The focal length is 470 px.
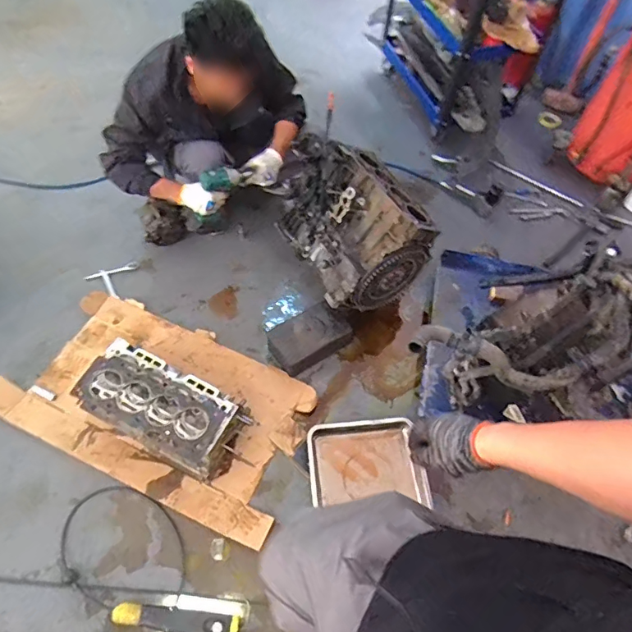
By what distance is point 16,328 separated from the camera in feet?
5.702

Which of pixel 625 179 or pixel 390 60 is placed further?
pixel 390 60

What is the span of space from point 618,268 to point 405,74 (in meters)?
1.434

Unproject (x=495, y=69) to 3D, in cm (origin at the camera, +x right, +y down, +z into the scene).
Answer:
(81.8, -112.5, 215.6)

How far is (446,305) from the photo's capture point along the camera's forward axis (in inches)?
73.82

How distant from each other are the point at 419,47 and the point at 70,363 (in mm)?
2238

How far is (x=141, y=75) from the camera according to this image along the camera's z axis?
1495mm

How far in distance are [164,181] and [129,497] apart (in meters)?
1.080

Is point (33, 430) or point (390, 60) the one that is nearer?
point (33, 430)

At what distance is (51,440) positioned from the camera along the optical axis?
1.476 meters

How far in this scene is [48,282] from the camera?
1818 mm

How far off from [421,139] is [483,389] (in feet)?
4.877

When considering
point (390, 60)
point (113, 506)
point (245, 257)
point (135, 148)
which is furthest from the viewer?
point (390, 60)

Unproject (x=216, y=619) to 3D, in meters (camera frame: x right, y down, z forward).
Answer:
(-0.259, 0.787, 1.227)

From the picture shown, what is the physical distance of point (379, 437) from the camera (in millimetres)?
1514

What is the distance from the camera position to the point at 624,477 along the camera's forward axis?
0.413 metres

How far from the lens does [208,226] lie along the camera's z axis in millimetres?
1878

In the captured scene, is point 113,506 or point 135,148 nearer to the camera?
point 113,506

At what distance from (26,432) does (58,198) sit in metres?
0.926

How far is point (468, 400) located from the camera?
56.90 inches

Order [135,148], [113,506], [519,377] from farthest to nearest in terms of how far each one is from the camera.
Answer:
[135,148]
[113,506]
[519,377]

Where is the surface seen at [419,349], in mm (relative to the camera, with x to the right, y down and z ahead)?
(267, 86, 1226)

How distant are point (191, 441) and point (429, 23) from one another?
7.193 ft
